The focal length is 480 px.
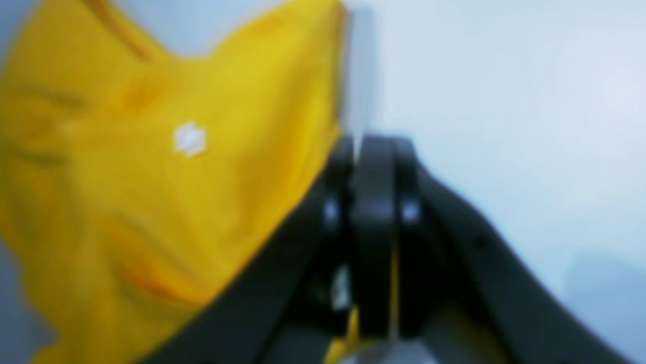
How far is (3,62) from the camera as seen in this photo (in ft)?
1.164

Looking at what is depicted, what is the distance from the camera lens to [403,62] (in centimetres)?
24.1

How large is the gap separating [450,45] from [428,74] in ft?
0.056

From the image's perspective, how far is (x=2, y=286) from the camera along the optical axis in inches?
14.43

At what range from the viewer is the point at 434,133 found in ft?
0.767

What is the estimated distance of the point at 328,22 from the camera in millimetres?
234

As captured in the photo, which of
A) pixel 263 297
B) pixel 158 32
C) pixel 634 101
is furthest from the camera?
pixel 158 32

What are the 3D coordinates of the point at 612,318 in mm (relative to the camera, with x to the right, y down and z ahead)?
(130, 61, 196)

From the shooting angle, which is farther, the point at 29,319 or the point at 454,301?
the point at 29,319

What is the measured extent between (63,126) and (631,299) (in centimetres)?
32.8

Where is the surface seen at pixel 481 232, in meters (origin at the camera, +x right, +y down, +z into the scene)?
(0.028, 0.009, 0.080)

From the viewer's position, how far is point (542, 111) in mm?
212

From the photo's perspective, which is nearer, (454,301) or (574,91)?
(454,301)

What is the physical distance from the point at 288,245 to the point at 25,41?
0.333 metres

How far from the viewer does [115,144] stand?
29.5 cm

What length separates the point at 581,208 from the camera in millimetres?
205

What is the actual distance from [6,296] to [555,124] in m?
0.380

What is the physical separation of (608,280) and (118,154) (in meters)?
0.268

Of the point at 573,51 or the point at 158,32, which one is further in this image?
the point at 158,32

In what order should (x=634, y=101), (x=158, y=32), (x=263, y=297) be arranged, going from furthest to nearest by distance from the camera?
(x=158, y=32) > (x=634, y=101) > (x=263, y=297)

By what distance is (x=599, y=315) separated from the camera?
19.9 centimetres

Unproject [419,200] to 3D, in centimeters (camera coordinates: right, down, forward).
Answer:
(1.9, 0.4, 9.1)

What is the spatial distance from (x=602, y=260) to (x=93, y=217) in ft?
0.896
